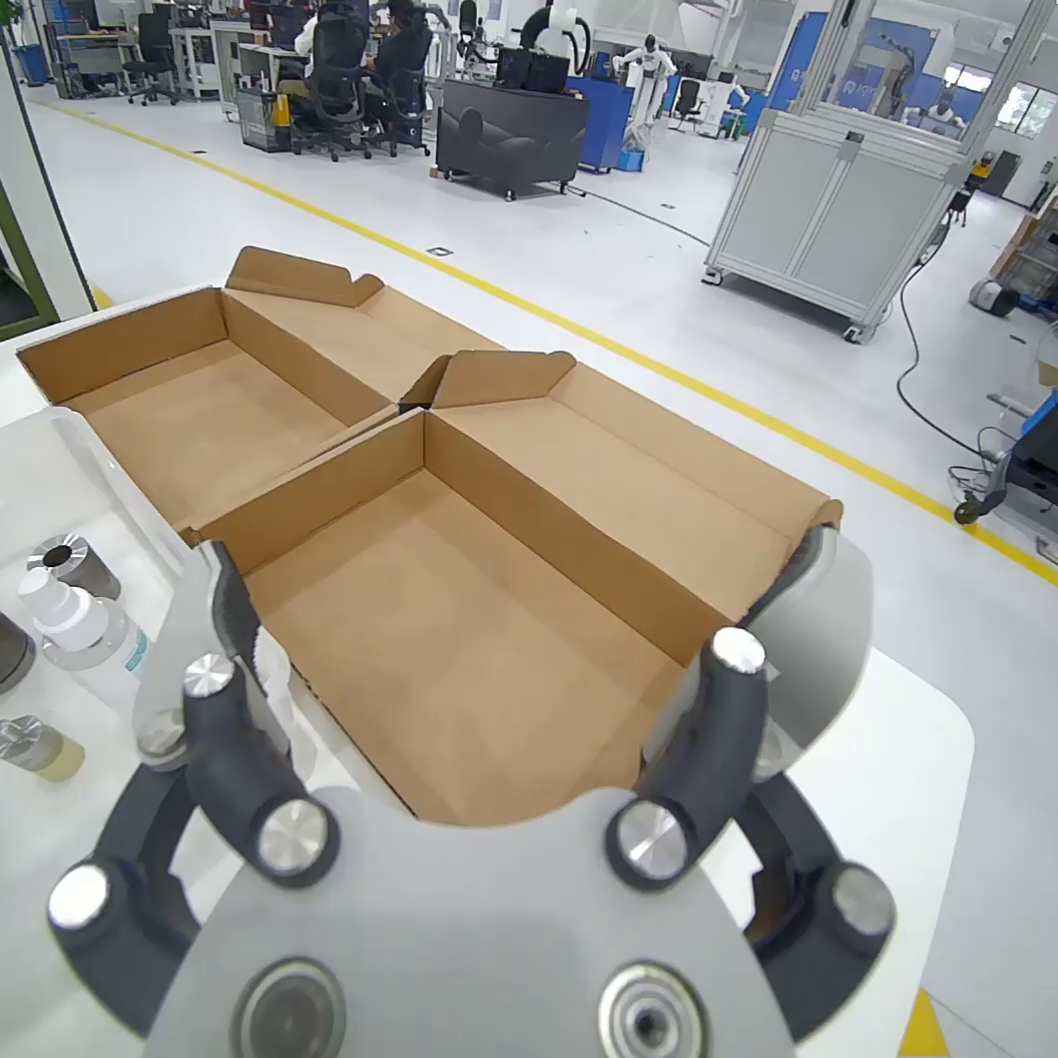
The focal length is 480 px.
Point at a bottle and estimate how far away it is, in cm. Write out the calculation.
Pixel: (94, 640)
Edges: (59, 668), (110, 599)
Span in the image = sqrt((110 - 59)^2 + (668 - 599)^2) = 86 px
Physical span ≈ 4.3 cm
Distance = focal length * physical span / span in the image = 480 * 4.3 / 86 = 24.0 cm
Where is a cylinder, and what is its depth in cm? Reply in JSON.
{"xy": [67, 556], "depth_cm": 32.5}
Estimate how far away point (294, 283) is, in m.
0.613
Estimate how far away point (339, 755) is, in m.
0.302
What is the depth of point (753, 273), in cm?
266.0
